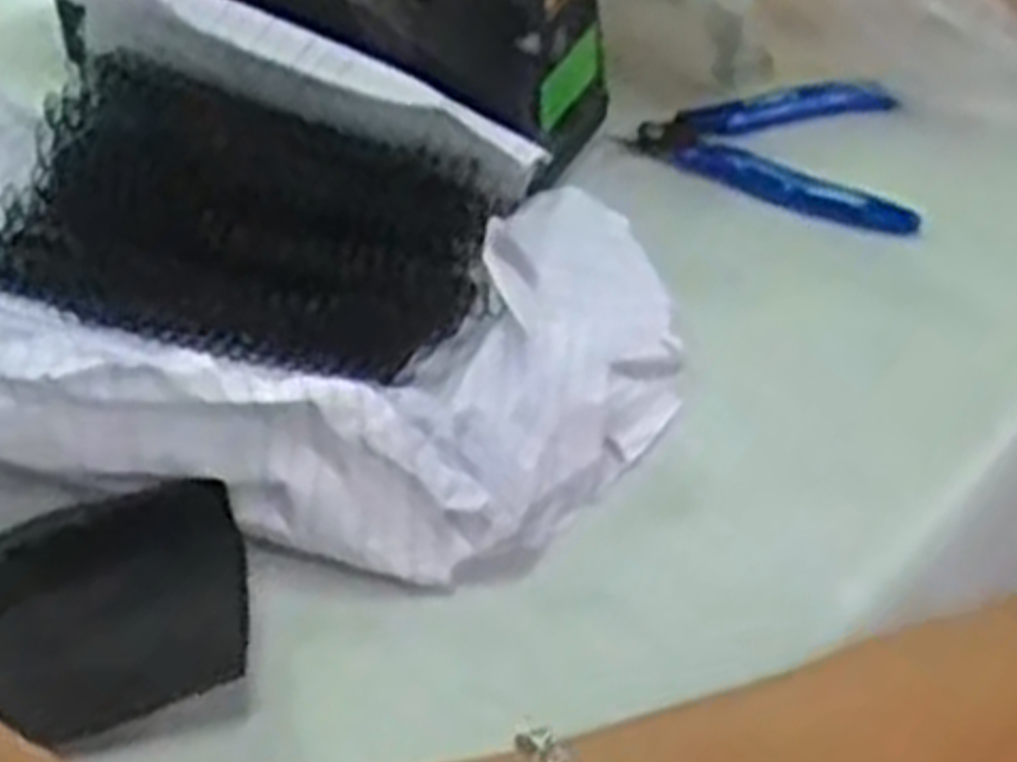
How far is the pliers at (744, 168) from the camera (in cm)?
67.3
